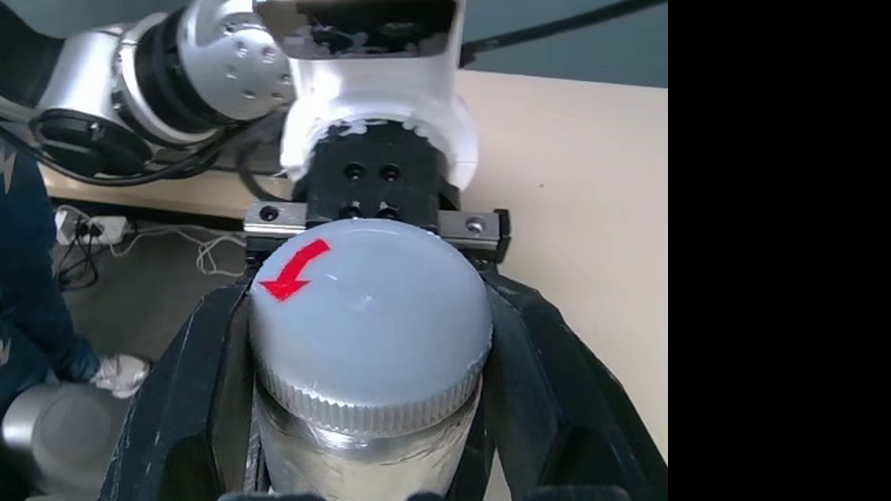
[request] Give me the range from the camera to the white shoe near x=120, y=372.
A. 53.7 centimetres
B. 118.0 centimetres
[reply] B
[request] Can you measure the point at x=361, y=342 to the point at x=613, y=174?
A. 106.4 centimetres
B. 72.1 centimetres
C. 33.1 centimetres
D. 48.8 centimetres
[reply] D
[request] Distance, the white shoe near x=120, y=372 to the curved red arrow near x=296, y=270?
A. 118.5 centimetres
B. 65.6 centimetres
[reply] A
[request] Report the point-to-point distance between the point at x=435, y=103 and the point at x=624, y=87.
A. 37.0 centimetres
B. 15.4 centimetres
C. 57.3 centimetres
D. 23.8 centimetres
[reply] C
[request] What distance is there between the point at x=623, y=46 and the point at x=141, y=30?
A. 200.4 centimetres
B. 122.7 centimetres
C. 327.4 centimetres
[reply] B
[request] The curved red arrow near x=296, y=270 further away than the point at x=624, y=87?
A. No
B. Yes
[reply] A
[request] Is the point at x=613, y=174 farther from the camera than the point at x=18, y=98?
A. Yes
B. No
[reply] A
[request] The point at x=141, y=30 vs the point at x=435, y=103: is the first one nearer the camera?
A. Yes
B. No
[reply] B
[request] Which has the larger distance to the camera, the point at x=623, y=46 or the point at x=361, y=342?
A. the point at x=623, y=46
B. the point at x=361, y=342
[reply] A
